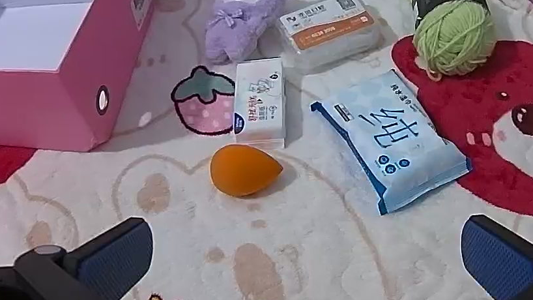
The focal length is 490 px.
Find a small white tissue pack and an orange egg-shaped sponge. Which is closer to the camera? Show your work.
Small white tissue pack: at (260, 104), depth ~ 41.3 cm
Orange egg-shaped sponge: at (244, 170), depth ~ 36.9 cm
Depths: 36.9 < 41.3
Closer: orange egg-shaped sponge
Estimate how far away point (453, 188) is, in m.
0.37
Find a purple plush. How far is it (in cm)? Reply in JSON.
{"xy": [244, 19], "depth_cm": 45.3}
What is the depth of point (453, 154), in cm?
36.9
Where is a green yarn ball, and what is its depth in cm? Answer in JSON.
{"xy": [453, 22], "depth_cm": 40.0}
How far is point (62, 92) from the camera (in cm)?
34.5
